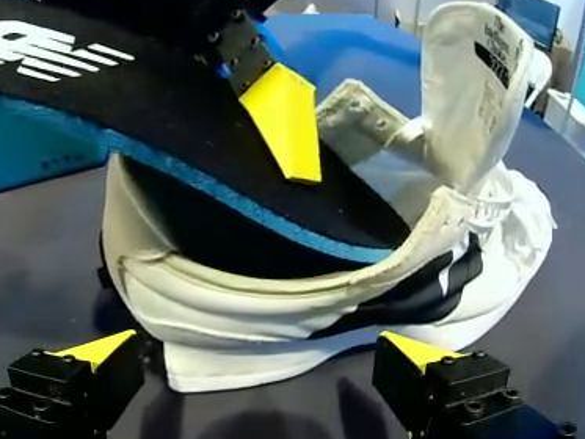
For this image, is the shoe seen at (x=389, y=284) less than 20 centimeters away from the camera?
yes
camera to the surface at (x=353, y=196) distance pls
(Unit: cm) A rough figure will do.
approximately 13 centimeters
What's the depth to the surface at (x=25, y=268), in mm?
approximately 198 millimeters
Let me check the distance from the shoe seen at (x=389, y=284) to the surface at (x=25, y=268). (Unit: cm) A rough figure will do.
approximately 26 centimeters
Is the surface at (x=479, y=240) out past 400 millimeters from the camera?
no
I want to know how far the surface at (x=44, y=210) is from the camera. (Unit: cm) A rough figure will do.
approximately 24 centimeters
